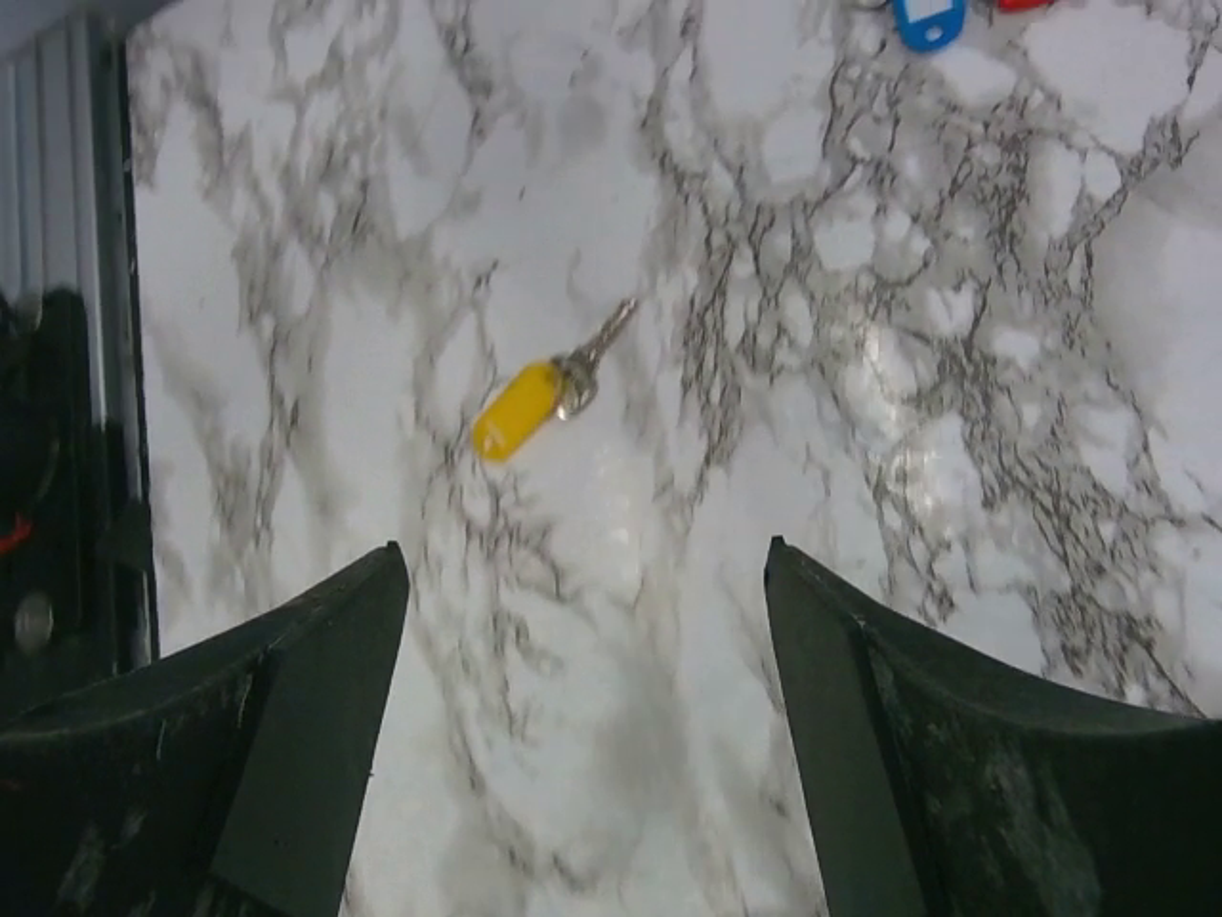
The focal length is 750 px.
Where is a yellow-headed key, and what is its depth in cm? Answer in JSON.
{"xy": [527, 400], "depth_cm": 30.4}
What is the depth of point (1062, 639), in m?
0.23
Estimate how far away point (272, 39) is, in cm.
40.2
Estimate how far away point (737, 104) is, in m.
0.29
